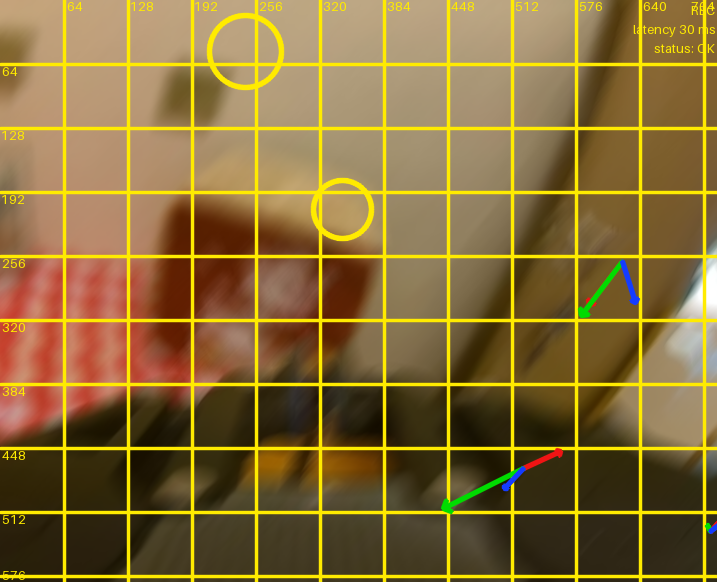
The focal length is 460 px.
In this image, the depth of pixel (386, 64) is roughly 63.3 centimetres.
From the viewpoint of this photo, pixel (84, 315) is 51.3 centimetres away.
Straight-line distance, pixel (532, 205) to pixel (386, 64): 46.6 centimetres.
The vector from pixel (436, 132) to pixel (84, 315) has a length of 60.9 centimetres.
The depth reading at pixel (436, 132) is 73.3 centimetres.
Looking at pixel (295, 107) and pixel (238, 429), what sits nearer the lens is pixel (238, 429).
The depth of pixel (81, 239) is 58.4 centimetres.
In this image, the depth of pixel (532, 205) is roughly 92.1 centimetres.
